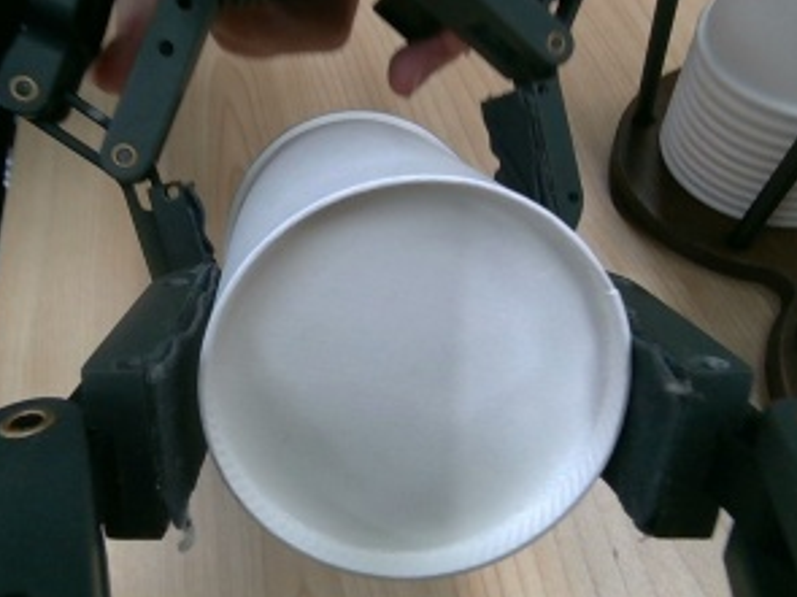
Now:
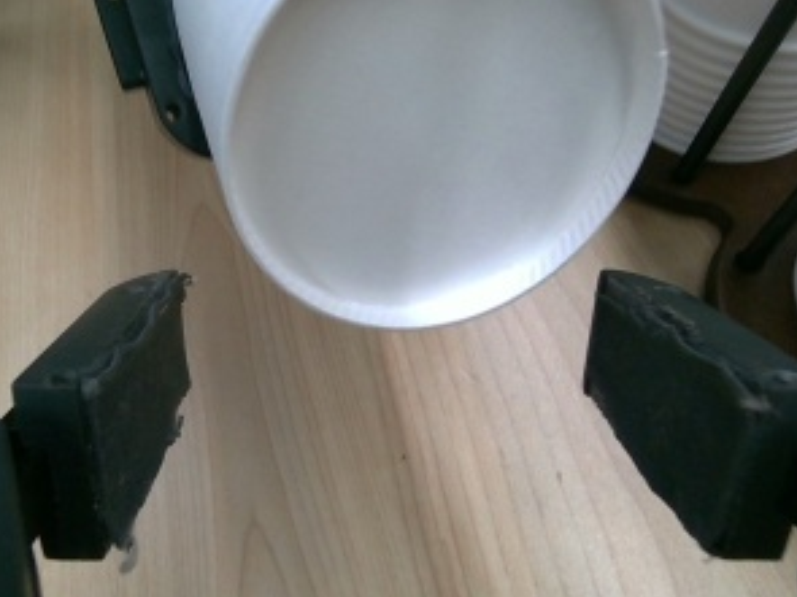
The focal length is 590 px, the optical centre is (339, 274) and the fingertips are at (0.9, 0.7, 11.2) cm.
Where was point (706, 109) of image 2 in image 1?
[763, 178]
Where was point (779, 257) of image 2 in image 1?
out of view
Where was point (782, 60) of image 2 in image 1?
out of view
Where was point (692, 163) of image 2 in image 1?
[749, 230]
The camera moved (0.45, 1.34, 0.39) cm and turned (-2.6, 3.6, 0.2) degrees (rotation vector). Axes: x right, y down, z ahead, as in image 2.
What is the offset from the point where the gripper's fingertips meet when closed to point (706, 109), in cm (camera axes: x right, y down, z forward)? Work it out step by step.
Same point in image 1: (763, 178)
Lens distortion: small
Corrected for the turn = (763, 178) rotated by (2.6, -3.6, -0.2) degrees = (712, 154)
Shift in y = 154 - 109 = 45 px
Pixels from centre = 154 - 274 = -120 px
Depth = (focal length * move down - pixels from centre * move ahead) / shift = (590 * 1.34 - (-120) * 0.39) / 45 = (790.6 - (-46.8)) / 45 = 837.4 / 45 = 18.6 cm
Right of the camera: about 11.7 cm
Down from the camera: about -5.3 cm
From the fingertips = (right, down, depth) - fingertips = (11.7, -5.3, 18.6) - (0.9, 0.7, 11.2) = (10.8, -6.0, 7.4) cm
If I closed now, would that point be between the fingertips? no
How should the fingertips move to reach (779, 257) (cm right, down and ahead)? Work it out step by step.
Same point in image 1: out of view, so can't triangulate
Depth: about 18.6 cm
Right of the camera: about 14.1 cm
Down from the camera: about -0.5 cm
From the fingertips = (right, down, depth) - fingertips = (14.1, -0.5, 18.6) - (0.9, 0.7, 11.2) = (13.2, -1.2, 7.4) cm
If I closed now, would that point be between the fingertips? no
